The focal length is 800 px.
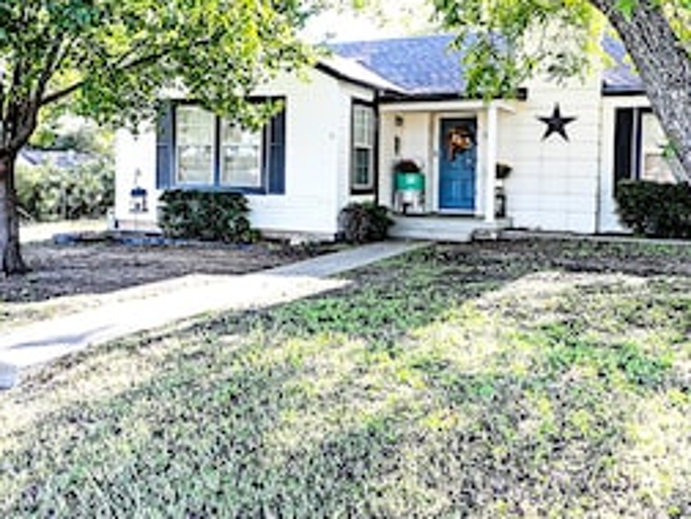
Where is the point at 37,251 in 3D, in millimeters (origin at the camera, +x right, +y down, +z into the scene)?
(-5194, -167, 13304)

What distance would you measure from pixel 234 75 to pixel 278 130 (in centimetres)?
331

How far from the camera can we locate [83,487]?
12.4 feet

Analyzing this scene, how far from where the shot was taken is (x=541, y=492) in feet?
11.8

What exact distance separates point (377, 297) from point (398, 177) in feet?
25.6

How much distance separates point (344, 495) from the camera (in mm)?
3608

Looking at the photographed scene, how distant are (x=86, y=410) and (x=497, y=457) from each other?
7.80ft

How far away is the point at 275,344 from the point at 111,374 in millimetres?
1233

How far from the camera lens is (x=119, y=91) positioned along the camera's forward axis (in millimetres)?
9904

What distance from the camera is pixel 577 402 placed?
4.62 meters

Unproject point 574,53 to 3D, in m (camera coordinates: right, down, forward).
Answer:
(3.31, -3.01, 11.48)

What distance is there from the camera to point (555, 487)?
363 cm

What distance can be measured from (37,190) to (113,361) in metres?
14.7

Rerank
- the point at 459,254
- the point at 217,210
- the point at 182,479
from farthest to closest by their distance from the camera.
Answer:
the point at 217,210
the point at 459,254
the point at 182,479

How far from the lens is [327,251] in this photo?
1280cm

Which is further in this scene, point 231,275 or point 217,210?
point 217,210

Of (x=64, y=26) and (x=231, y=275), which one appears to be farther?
(x=231, y=275)

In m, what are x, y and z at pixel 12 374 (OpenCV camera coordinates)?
(-2.30, 0.78, 5.54)

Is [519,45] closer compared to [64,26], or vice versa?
[64,26]

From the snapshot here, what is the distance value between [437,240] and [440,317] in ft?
24.0

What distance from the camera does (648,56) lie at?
15.4ft

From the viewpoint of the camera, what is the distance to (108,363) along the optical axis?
5.66 m

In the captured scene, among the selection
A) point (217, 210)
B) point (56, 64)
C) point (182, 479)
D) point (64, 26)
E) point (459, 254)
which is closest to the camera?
point (182, 479)
